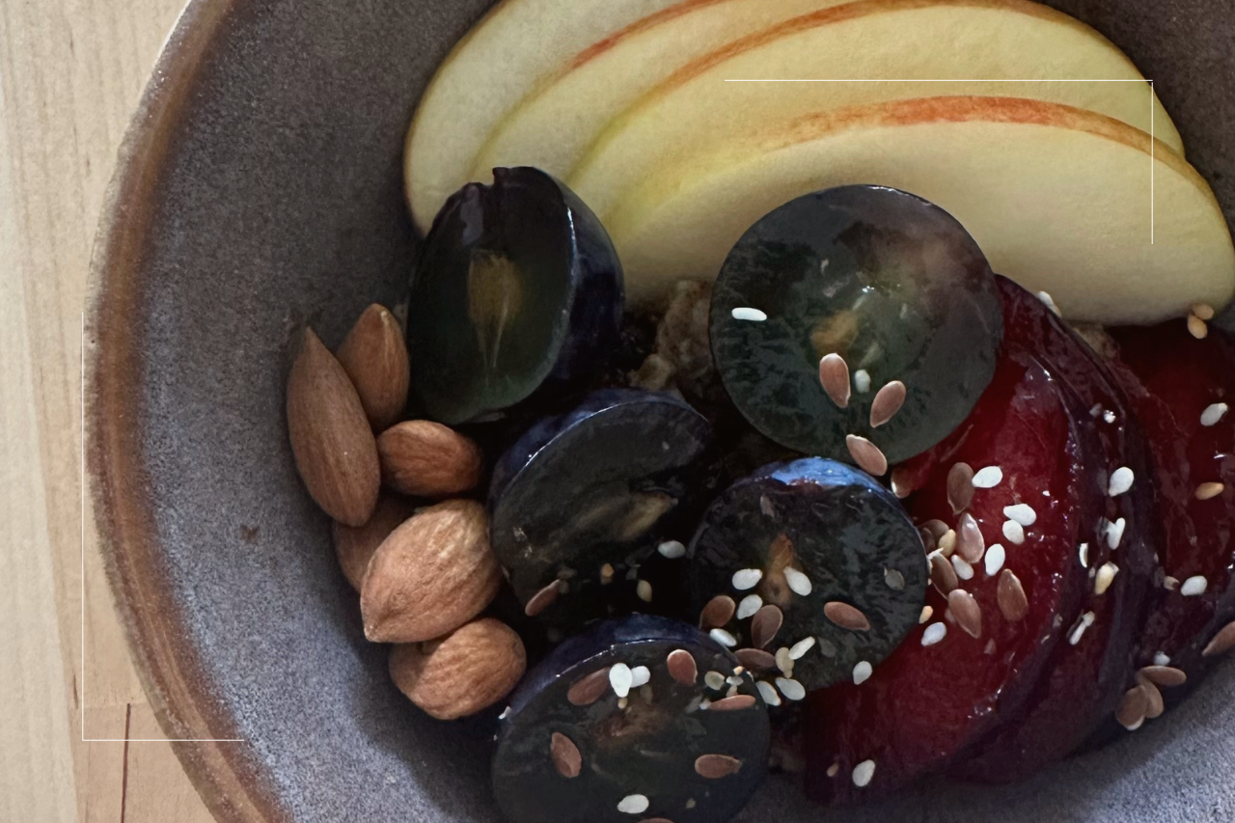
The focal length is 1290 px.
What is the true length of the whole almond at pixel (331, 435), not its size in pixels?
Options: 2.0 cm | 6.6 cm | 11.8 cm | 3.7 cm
2.0 cm
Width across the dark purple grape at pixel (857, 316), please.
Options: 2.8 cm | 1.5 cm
2.8 cm
